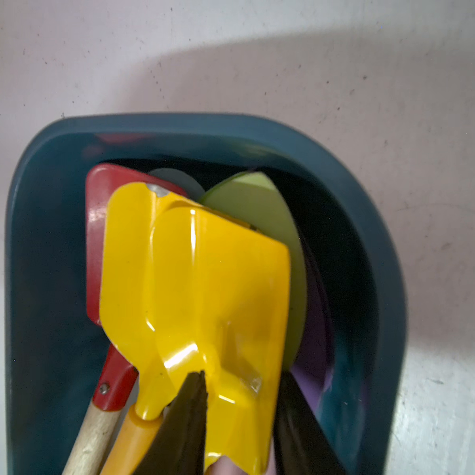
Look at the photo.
If rows were numbered upward starting from the bottom edge, which of the yellow handle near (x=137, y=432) or the red shovel would be in a lower-numbered row?
(A) the red shovel
(B) the yellow handle

B

In a per-half count of items, which half's total, right or left, does the red shovel add to?
(A) right
(B) left

B

Sweeping upward from the bottom border of the picture, would the yellow handle be reached before the red shovel?
(A) yes
(B) no

A

If someone blew on the red shovel from the side facing away from the middle of the photo, which way would it drift in the image, right or left?
(A) left
(B) right

B

If the gripper visits the yellow handle and then comes home, is the outward part of the trip rightward as seen from the wrist camera?
(A) no
(B) yes

A

